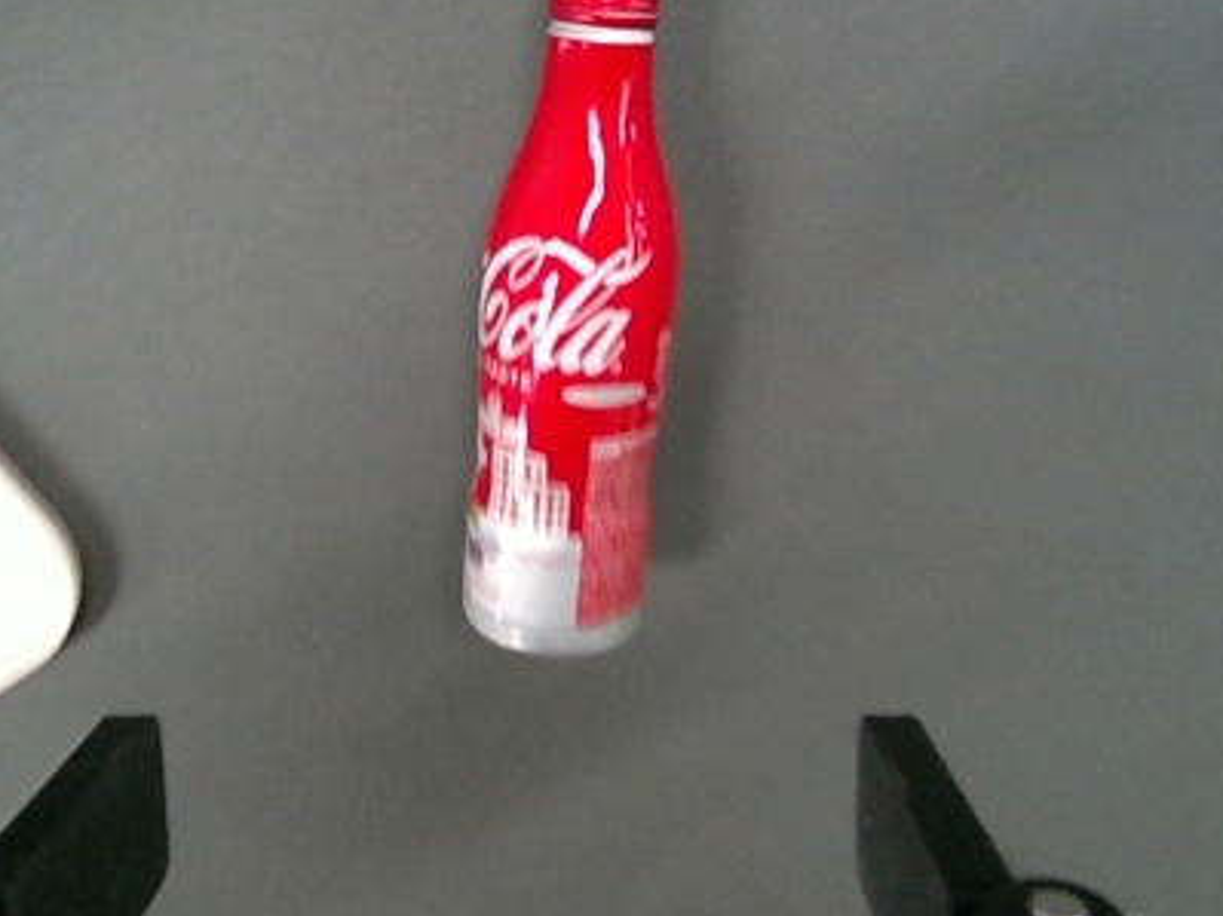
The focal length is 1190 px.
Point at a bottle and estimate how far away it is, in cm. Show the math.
Pixel: (580, 261)
Endpoints: (482, 290), (668, 310)
Apparent size = sqrt((668 - 482)**2 + (310 - 290)**2) = 187 px
Physical size ~ 4.7 cm
Depth = focal length * physical size / apparent size = 1190 * 4.7 / 187 = 29.9 cm
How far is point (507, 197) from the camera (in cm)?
29.5
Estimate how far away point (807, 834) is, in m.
0.389
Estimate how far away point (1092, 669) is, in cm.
37.0
